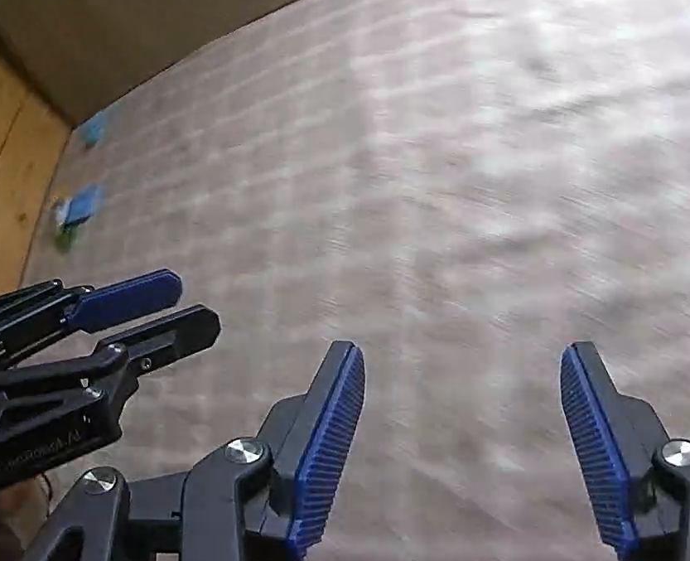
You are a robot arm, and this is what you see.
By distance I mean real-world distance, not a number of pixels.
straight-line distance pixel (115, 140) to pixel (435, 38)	40cm
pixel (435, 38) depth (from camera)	33cm
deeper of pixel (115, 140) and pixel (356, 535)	Pixel (115, 140)
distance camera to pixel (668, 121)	22cm
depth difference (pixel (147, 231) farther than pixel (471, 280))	18cm
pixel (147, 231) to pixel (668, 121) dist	40cm
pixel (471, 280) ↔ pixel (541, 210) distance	5cm
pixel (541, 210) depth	24cm
